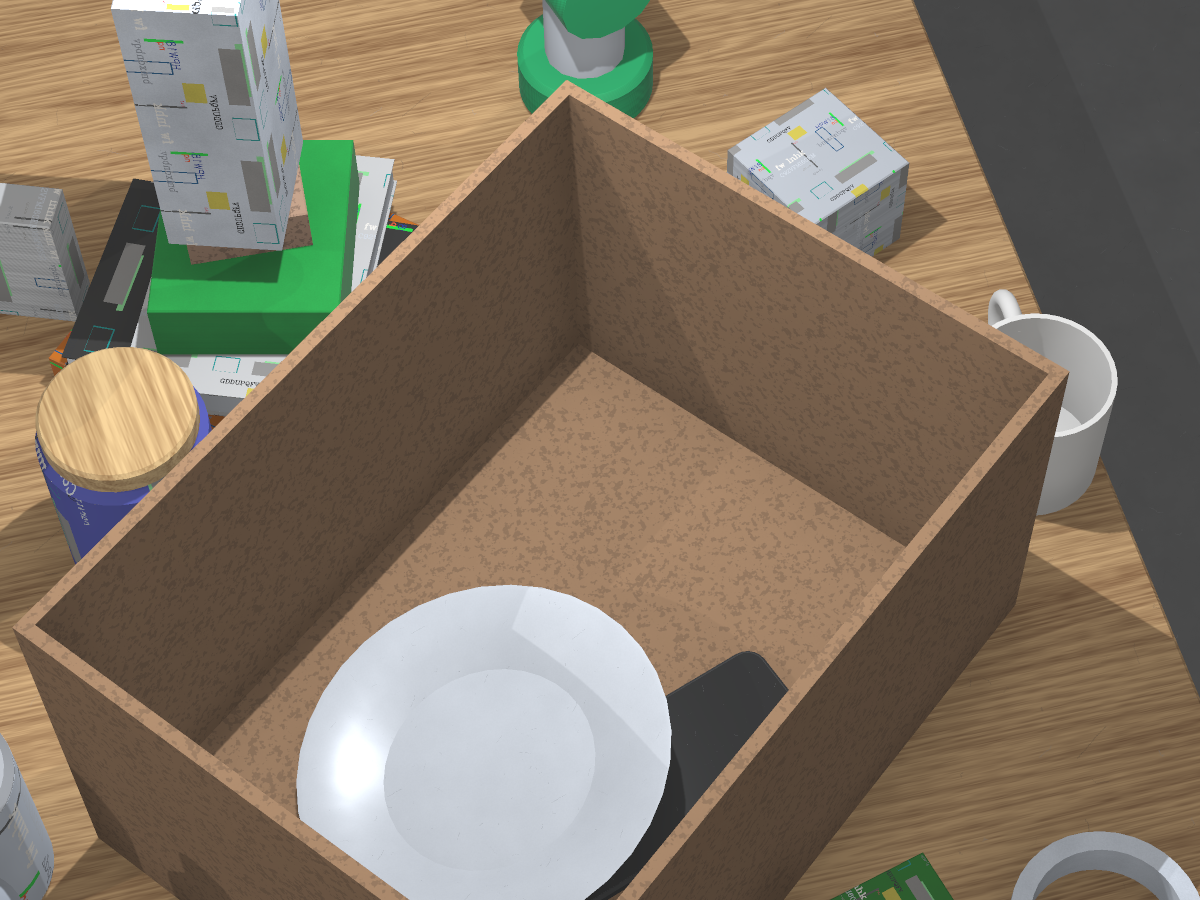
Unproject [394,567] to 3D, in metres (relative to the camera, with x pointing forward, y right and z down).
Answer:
(1.444, -0.112, 0.064)

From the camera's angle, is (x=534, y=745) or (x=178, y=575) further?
(x=534, y=745)

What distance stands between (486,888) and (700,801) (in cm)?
22.7

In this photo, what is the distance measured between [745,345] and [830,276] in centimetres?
11.0

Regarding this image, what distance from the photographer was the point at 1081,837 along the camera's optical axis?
1.327 m

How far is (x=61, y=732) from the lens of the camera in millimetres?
1255

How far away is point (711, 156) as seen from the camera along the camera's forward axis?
1602 mm

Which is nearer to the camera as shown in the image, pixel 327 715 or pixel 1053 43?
pixel 327 715

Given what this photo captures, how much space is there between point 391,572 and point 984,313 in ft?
1.240

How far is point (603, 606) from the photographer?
1.428 metres

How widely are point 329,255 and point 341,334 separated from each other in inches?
6.87

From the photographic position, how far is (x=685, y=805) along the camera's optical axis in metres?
1.354

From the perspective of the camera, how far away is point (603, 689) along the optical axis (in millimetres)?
1359

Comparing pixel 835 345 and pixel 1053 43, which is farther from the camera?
pixel 1053 43

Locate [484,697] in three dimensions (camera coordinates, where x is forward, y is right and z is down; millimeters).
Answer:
(1380, -60, 129)

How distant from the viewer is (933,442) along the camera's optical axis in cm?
135.2

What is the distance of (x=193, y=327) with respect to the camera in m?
1.433

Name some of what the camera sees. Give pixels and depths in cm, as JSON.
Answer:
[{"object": "plate", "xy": [489, 748], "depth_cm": 136.4}]
